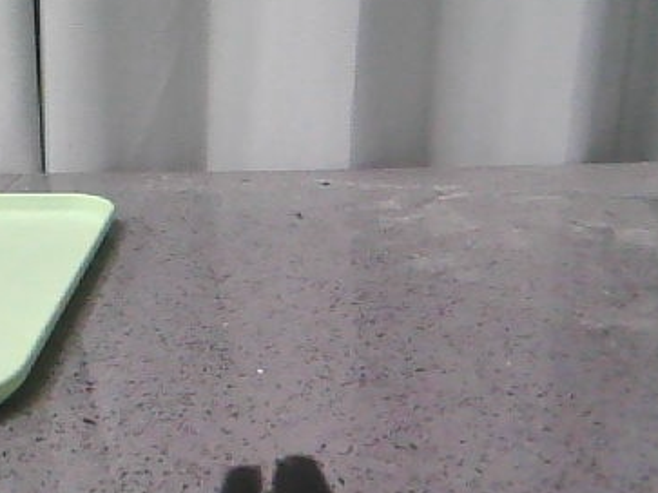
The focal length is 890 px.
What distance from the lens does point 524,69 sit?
664mm

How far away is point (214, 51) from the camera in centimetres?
65.2

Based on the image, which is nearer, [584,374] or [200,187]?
[584,374]

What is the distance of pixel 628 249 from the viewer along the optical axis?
1.660 ft

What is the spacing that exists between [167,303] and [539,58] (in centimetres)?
36.3

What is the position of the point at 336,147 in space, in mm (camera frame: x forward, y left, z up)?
(675, -5, 74)

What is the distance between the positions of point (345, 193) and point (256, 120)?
10.6 centimetres

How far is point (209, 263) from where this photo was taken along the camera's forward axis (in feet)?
1.575

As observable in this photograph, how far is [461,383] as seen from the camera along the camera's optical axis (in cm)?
35.6

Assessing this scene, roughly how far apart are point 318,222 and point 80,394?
23.8cm

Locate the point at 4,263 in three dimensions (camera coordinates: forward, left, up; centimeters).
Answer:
(47.0, 17.4, -0.9)

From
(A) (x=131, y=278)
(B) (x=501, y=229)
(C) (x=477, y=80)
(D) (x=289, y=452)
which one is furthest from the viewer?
(C) (x=477, y=80)

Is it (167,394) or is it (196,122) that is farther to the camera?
(196,122)

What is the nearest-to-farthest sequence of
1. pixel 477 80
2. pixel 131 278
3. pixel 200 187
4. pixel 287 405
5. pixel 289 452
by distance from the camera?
1. pixel 289 452
2. pixel 287 405
3. pixel 131 278
4. pixel 200 187
5. pixel 477 80

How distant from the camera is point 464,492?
0.287m

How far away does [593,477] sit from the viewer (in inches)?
11.68

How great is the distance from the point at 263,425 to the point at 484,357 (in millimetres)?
105

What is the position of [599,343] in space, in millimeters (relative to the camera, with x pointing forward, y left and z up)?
(391, -115, -42)

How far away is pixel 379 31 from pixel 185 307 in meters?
0.310

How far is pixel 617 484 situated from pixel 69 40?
1.599 feet

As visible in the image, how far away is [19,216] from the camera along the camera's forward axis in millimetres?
546

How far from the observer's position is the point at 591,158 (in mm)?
698

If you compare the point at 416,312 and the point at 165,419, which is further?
the point at 416,312
